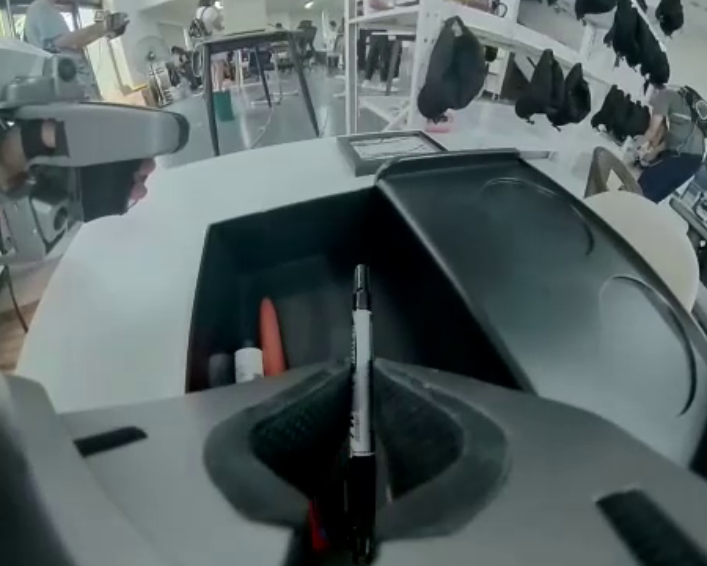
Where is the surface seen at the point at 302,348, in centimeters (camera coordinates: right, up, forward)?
(-3.3, -4.2, 15.1)

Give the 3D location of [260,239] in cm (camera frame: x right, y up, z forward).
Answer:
(-6.8, 3.0, 16.3)

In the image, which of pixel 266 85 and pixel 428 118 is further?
pixel 266 85

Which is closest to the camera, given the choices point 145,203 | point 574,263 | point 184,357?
point 574,263

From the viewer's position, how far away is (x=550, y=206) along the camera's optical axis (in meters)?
0.13

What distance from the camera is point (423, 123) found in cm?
53.7

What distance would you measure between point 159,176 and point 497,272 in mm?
473

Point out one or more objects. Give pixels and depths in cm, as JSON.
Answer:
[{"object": "black pen", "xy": [360, 367], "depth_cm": 11.4}, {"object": "orange stick", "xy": [269, 338], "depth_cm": 14.4}]

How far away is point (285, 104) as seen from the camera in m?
2.15

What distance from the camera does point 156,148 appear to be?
3.90 inches

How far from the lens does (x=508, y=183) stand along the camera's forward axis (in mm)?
146

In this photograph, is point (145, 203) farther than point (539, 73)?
No

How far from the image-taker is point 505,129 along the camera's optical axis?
0.69 metres

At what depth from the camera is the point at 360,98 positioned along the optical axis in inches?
34.87

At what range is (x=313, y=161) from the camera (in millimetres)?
308

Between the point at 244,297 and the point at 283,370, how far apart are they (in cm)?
6.7

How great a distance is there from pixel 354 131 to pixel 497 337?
119.5cm

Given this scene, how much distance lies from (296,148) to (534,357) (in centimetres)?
39.3
